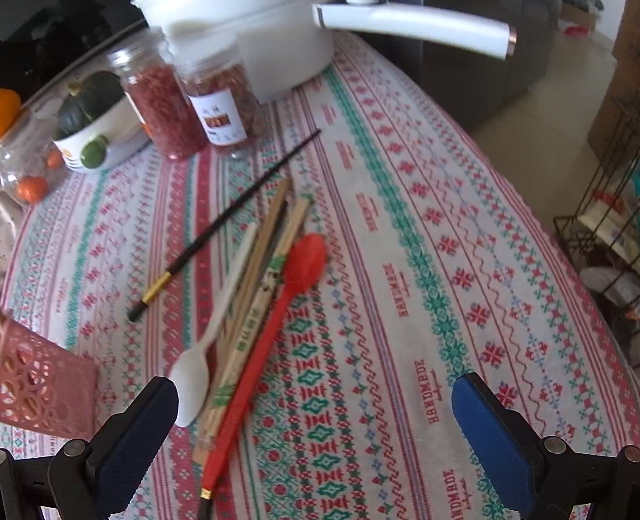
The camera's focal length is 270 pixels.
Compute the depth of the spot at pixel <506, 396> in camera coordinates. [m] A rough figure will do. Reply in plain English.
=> The camera sees the spot at pixel <506, 396> at a depth of 0.16 metres.
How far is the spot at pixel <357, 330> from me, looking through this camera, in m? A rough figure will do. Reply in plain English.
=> From the viewpoint of this photo, the spot at pixel <357, 330> is 0.20 metres away.
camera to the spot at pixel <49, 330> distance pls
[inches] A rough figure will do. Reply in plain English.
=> The camera sees the spot at pixel <49, 330> at a depth of 9 inches.
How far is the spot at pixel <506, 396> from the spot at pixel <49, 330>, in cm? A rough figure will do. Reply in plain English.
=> The actual distance between the spot at pixel <506, 396> and the spot at pixel <49, 330> is close to 40 centimetres.
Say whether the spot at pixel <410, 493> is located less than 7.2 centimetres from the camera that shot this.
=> no
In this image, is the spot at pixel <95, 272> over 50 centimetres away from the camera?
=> no
